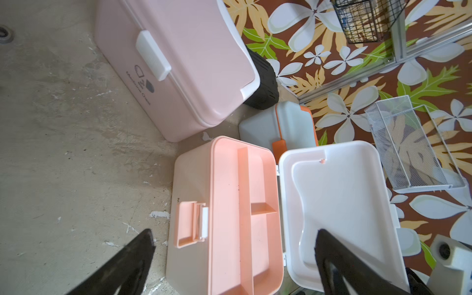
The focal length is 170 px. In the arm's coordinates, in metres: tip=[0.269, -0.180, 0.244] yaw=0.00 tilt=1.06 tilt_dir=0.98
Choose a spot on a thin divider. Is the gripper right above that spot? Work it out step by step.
Thin divider: at (243, 152)
Spot straight below the gripper: (126, 220)
Offset right in the picture ~ 0.128 m
Offset up in the picture ~ 0.103 m
Picture right, in the arm's axes = (cos(yaw), sin(yaw)) = (cos(0.00), sin(0.00)) = (1.000, 0.000)
Picture up, in the arm's axes = (-sin(yaw), cos(yaw)) = (0.000, 1.000)
Move = offset right * picture right + offset up * picture up = 0.128 * (1.000, 0.000) + 0.103 * (0.000, 1.000) = (0.128, 0.103) m
New position = tip + move = (0.269, -0.180) + (0.128, 0.103) = (0.397, -0.077) m
Distance to move = sqrt(0.128**2 + 0.103**2) = 0.164 m
Lined up (within 0.02 m)? 0.164 >= 0.02, so no
